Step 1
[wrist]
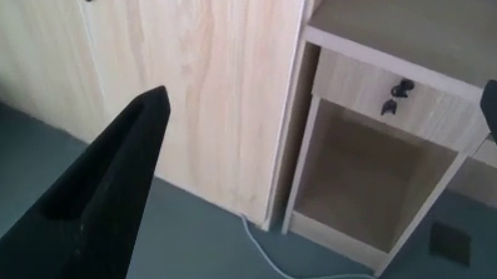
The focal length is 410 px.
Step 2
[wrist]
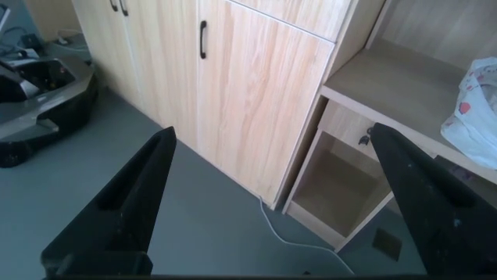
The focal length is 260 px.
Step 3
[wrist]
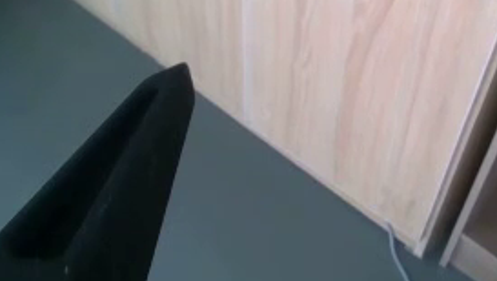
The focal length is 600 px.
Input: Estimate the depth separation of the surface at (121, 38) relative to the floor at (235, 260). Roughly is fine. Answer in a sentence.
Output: Taking the floor at (235, 260) as the reference, the surface at (121, 38) is farther away by 287 mm.
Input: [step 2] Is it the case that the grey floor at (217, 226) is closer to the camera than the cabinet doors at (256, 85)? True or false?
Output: false
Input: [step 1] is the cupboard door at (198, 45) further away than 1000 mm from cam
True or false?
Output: false
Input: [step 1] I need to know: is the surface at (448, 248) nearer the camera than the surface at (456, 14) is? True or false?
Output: false
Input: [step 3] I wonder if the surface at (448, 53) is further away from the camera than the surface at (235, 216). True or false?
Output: false
